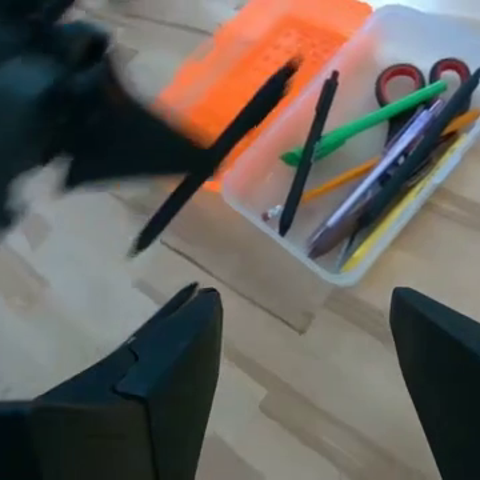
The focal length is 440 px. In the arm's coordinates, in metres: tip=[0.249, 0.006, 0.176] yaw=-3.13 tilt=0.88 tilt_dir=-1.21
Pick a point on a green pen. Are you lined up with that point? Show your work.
Green pen: at (332, 140)
Going straight down, the gripper lands at: (408, 394)
Offset right in the picture ≈ -0.032 m
Offset up in the picture ≈ 0.191 m
Picture right, in the arm's axes = (cos(yaw), sin(yaw)) = (cos(-3.13), sin(-3.13)) = (-1.000, -0.012)
Picture up, in the arm's axes = (-sin(yaw), cos(yaw)) = (0.012, -1.000)
Move = offset right × picture right + offset up × picture up = -0.032 × (-1.000, -0.012) + 0.191 × (0.012, -1.000) = (0.034, -0.191) m
Target = tip + move = (0.249, 0.006) + (0.034, -0.191) = (0.283, -0.185) m
Length of the move = √(0.034² + (-0.191)²) = 0.194 m
Lined up (within 0.02 m)? 0.194 ≥ 0.02, so no
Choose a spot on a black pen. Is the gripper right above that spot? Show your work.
Black pen: at (328, 87)
Going straight down, the gripper lands at: (408, 394)
Offset right in the picture ≈ -0.029 m
Offset up in the picture ≈ 0.234 m
Picture right, in the arm's axes = (cos(yaw), sin(yaw)) = (cos(-3.13), sin(-3.13)) = (-1.000, -0.012)
Picture up, in the arm's axes = (-sin(yaw), cos(yaw)) = (0.012, -1.000)
Move = offset right × picture right + offset up × picture up = -0.029 × (-1.000, -0.012) + 0.234 × (0.012, -1.000) = (0.032, -0.234) m
Target = tip + move = (0.249, 0.006) + (0.032, -0.234) = (0.281, -0.228) m
Length of the move = √(0.032² + (-0.234)²) = 0.236 m
Lined up (within 0.02 m)? 0.236 ≥ 0.02, so no
